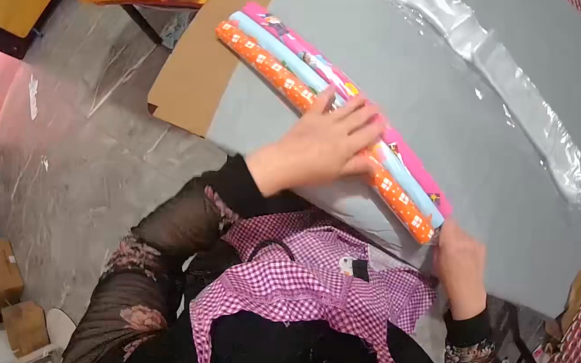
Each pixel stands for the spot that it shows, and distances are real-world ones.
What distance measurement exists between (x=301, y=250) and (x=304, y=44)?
0.31 m

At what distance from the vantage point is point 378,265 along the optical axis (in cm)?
43.0

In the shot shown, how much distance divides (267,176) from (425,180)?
0.22 m

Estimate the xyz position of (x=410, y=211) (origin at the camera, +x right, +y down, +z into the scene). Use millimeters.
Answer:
(160, 37, 338)

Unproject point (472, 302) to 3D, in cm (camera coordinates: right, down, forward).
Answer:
(24.5, 15.3, 27.9)

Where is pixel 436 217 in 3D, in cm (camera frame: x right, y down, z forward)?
(20.5, 4.6, 34.3)

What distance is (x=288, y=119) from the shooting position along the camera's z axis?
0.40 metres

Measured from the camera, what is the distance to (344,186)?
1.288 feet

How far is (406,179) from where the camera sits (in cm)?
35.0

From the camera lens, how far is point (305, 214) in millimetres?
491

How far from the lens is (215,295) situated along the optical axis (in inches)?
9.28

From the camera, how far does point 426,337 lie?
73.9cm

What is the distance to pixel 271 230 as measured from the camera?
446 millimetres

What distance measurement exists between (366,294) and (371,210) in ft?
0.45

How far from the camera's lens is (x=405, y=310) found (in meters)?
0.40
